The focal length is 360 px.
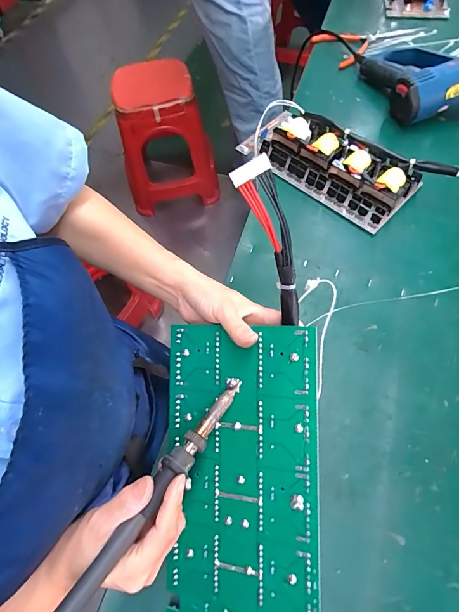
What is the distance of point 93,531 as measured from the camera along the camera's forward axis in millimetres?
252

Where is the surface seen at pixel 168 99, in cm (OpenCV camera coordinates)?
(-19.8, -67.5, 114.1)

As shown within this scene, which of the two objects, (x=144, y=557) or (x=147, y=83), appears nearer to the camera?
(x=144, y=557)

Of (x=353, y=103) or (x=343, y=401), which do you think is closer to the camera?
(x=343, y=401)

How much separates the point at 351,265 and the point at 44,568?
18.47 inches

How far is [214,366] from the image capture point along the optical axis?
1.107 feet

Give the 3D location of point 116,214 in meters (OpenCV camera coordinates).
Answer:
(-0.121, -0.098, 0.379)

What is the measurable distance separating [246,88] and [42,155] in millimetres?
923

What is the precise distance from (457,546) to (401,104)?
2.139 ft

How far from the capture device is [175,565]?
0.344 m

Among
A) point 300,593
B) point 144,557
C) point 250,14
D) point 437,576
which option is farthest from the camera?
point 250,14

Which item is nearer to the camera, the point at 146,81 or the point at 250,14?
the point at 250,14

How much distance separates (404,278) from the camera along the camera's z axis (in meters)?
0.505

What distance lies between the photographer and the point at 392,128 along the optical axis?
653mm

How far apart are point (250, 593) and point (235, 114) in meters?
1.191

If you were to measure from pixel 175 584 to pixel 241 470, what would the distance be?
0.127m

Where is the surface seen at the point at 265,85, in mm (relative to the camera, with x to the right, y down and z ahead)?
(107, -646, 1022)

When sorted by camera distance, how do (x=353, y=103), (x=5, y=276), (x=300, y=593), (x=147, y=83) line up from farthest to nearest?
1. (x=147, y=83)
2. (x=353, y=103)
3. (x=300, y=593)
4. (x=5, y=276)

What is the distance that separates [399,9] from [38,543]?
1144 mm

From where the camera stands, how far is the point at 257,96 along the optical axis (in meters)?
1.036

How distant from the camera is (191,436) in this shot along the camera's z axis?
290mm

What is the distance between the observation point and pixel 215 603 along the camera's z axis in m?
0.331

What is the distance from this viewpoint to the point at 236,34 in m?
0.913
